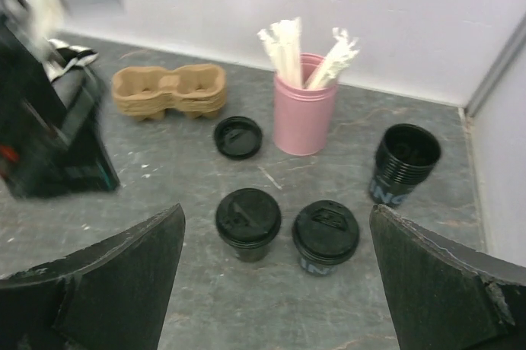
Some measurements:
How far would the fingers have to move in a straight line to touch the cup at (408, 154) (centimetres)?
Distance is 44.5 cm.
